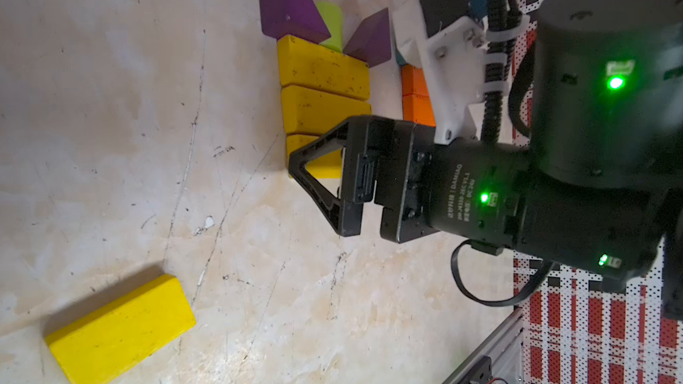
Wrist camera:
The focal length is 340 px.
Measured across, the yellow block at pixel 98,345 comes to 32 millimetres.
